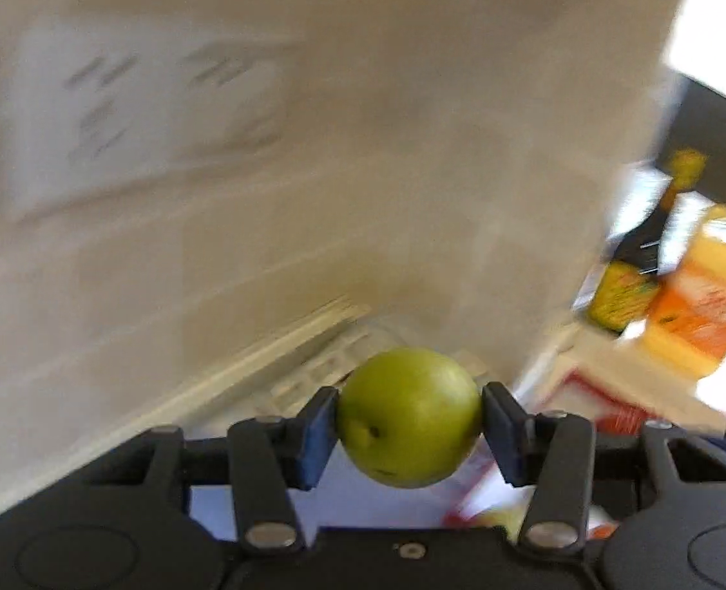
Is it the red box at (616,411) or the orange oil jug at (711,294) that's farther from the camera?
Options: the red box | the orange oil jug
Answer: the orange oil jug
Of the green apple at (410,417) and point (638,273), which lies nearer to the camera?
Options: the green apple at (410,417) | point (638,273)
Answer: the green apple at (410,417)
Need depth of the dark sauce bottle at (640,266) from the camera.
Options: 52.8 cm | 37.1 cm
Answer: 52.8 cm
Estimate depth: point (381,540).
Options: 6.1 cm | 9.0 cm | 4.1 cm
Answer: 6.1 cm
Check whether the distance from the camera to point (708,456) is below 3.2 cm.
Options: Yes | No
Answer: No
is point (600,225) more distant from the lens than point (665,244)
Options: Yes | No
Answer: No
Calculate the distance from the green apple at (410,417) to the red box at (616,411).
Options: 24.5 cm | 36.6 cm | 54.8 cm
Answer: 36.6 cm
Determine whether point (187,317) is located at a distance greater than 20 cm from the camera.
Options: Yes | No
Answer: Yes
